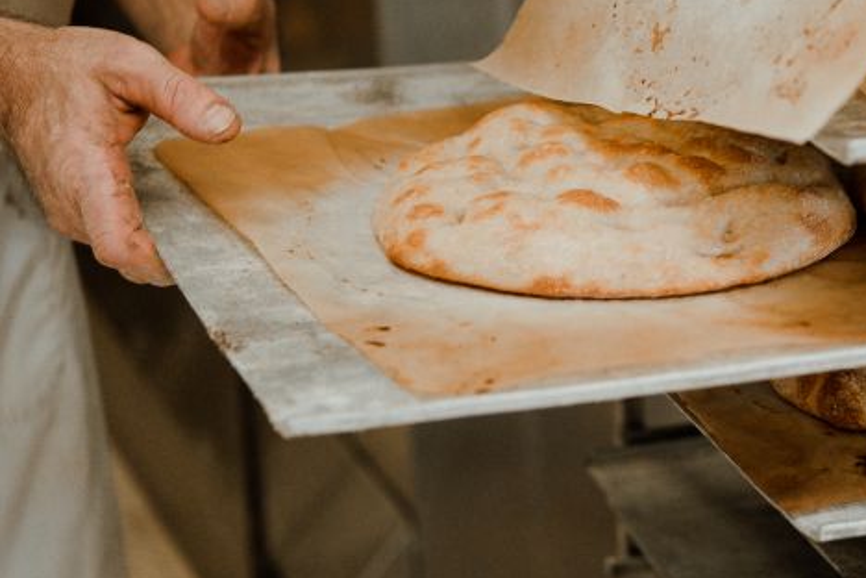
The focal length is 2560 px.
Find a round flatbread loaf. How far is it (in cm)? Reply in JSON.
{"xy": [607, 204], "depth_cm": 131.3}
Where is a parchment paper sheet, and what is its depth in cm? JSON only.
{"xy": [500, 328], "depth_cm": 122.8}
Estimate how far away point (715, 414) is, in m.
1.330
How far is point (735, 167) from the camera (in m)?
1.370
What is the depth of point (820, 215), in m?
1.326
